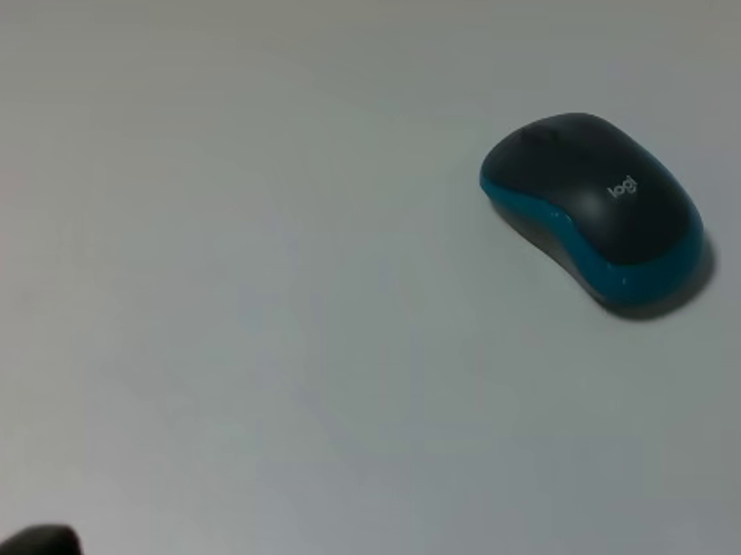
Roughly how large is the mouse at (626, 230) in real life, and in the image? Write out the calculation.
Physical span ~ 8.9 cm
Edge pixels: (514, 131), (688, 284)
Span in the image = sqrt((688 - 514)**2 + (284 - 131)**2) = 232 px
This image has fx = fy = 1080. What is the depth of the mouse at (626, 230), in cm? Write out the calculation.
Distance = focal length * physical span / span in the image = 1080 * 8.9 / 232 = 41.4 cm
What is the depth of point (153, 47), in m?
0.480
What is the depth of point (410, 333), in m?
0.402
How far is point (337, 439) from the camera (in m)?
0.380
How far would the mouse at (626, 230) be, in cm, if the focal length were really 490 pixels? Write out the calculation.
Distance = focal length * physical span / span in the image = 490 * 8.9 / 232 = 18.8 cm
